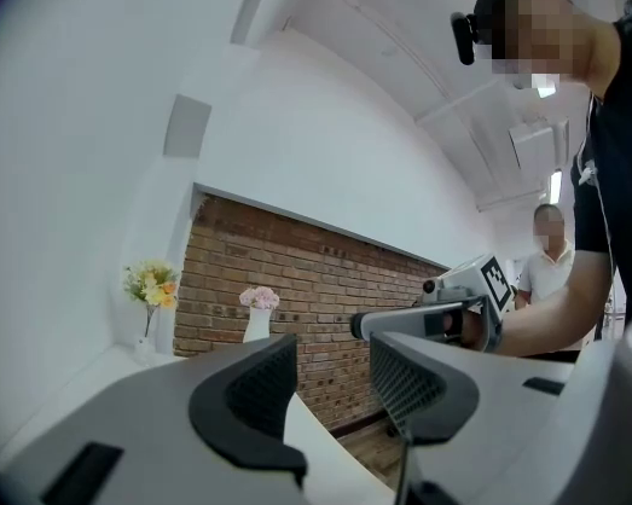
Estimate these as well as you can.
Judging by depth only, is the point at <481, 167> nearer to the viewer than the point at <409, 207>?

no

Which one is more distant from the lens: the point at <389, 172> or the point at <219, 195>?

the point at <389, 172>

distance the point at <274, 151> and the point at <389, 172>
(in centimeters)

88 centimeters

how much further back is the point at <428, 227> compared to the point at <376, 158>
(in centimeters)

25 centimeters

At what distance from the camera does the point at <274, 151> appear? (in centimeters)

83 centimeters

Please determine how far apart the point at <409, 207> and the point at <219, 195> are. (in centimeters)

131 centimeters

